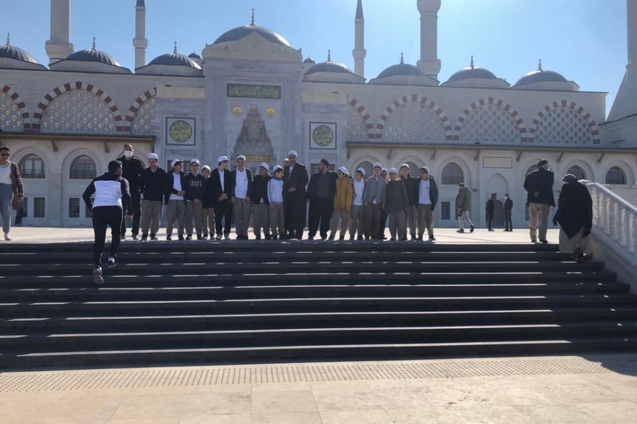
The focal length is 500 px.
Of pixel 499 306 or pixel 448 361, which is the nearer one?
pixel 448 361

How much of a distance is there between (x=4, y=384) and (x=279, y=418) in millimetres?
2458

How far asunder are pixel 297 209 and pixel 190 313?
12.3 ft

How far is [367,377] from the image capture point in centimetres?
429

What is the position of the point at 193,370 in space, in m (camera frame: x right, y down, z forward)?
(-1.13, 1.44, 4.49)

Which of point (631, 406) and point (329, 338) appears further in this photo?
point (329, 338)

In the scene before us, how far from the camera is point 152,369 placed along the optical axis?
453 cm

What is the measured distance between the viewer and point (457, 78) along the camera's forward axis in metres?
29.1

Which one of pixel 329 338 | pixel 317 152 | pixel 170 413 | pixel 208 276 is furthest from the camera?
pixel 317 152

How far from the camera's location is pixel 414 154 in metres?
23.8

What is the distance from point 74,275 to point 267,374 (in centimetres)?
335

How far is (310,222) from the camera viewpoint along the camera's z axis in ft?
30.4

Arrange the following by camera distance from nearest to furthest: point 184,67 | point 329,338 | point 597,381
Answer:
point 597,381
point 329,338
point 184,67

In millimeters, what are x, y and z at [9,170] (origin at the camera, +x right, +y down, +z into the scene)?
(-4995, -673, 8039)

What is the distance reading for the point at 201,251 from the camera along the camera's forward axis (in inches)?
284

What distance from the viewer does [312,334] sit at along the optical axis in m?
5.19

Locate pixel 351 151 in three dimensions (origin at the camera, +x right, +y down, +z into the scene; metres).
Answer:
(1.52, -2.82, 23.19)

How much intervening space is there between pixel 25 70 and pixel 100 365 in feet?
76.2

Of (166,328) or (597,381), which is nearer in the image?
(597,381)

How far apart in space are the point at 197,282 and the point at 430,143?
1881cm

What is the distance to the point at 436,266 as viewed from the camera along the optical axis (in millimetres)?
6941

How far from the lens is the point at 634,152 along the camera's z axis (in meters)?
24.4

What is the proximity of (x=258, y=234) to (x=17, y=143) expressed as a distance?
1773 cm
